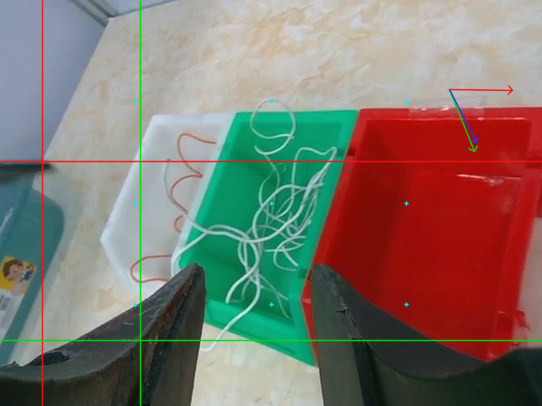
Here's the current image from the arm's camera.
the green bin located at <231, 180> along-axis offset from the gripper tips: 186mm
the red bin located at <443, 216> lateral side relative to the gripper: right
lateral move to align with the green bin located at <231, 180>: left: 30mm
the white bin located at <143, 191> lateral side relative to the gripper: left
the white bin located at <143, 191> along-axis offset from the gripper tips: 229mm
